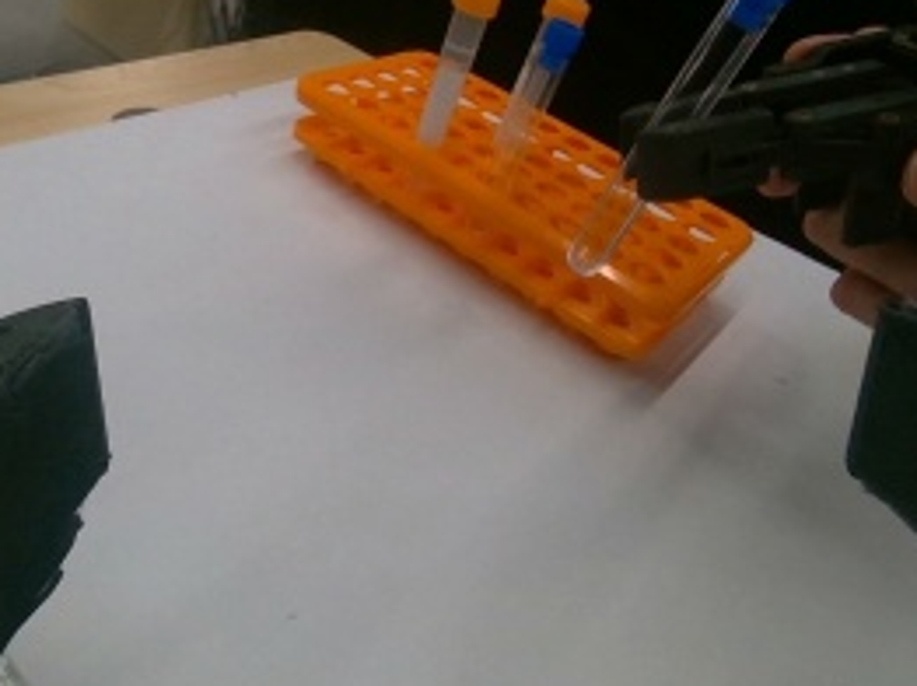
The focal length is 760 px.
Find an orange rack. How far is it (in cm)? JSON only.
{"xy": [526, 208], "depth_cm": 37.2}
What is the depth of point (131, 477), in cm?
25.6
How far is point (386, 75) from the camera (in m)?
0.465
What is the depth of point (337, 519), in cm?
26.2
